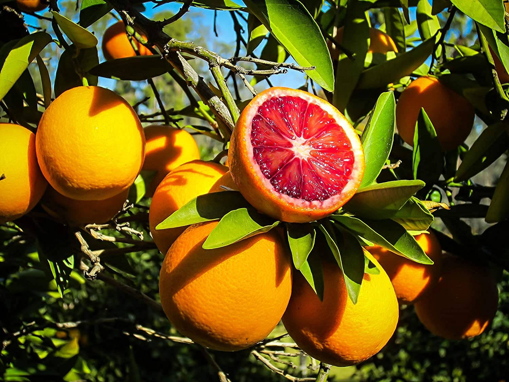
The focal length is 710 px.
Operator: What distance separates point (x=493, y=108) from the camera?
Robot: 50.8cm
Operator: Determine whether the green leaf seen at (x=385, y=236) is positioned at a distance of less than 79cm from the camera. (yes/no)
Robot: yes
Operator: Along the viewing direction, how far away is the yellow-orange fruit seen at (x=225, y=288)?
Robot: 37.4cm
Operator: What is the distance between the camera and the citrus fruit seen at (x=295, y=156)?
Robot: 39.2cm
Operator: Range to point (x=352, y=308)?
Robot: 40.0cm
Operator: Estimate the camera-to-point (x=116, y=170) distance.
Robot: 42.0cm
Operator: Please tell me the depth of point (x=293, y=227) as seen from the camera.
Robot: 39.2cm
